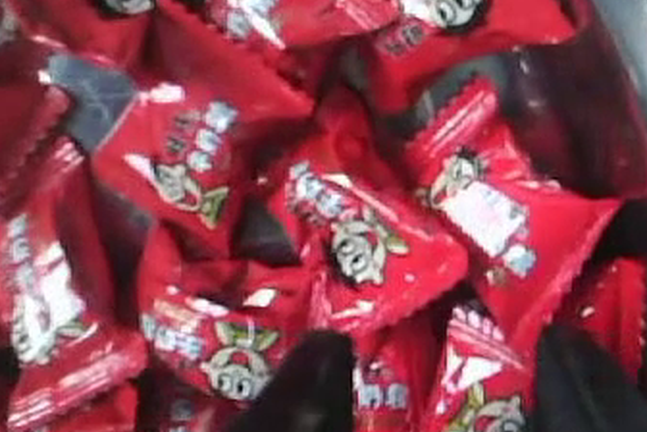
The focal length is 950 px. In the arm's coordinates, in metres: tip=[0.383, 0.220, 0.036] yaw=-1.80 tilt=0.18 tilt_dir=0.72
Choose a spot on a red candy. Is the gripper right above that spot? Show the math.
Red candy: pixel (532, 230)
Where the gripper would land: (472, 298)
Error right in the picture ~ 0.009 m
Error up in the picture ~ 0.011 m
Picture right, in the arm's axes = (cos(yaw), sin(yaw)) = (cos(-1.80), sin(-1.80)) = (-0.227, -0.974)
Picture up, in the arm's axes = (-sin(yaw), cos(yaw)) = (0.974, -0.227)
Move = error right * picture right + error up * picture up = 0.009 * (-0.227, -0.974) + 0.011 * (0.974, -0.227) = (0.009, -0.011) m
Target = tip + move = (0.383, 0.220) + (0.009, -0.011) = (0.392, 0.209) m
Length of the move = sqrt(0.009**2 + (-0.011)**2) = 0.014 m
Lined up (within 0.02 m)? 0.014 < 0.02, so yes
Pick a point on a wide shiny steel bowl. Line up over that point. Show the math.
Wide shiny steel bowl: pixel (603, 107)
Where the gripper would land: (472, 298)
Error right in the picture ~ 0.018 m
Error up in the picture ~ 0.031 m
Picture right, in the arm's axes = (cos(yaw), sin(yaw)) = (cos(-1.80), sin(-1.80)) = (-0.227, -0.974)
Picture up, in the arm's axes = (-sin(yaw), cos(yaw)) = (0.974, -0.227)
Move = error right * picture right + error up * picture up = 0.018 * (-0.227, -0.974) + 0.031 * (0.974, -0.227) = (0.026, -0.025) m
Target = tip + move = (0.383, 0.220) + (0.026, -0.025) = (0.409, 0.195) m
Length of the move = sqrt(0.026**2 + (-0.025)**2) = 0.036 m
Lined up before the move (within 0.02 m)? 0.036 >= 0.02, so no
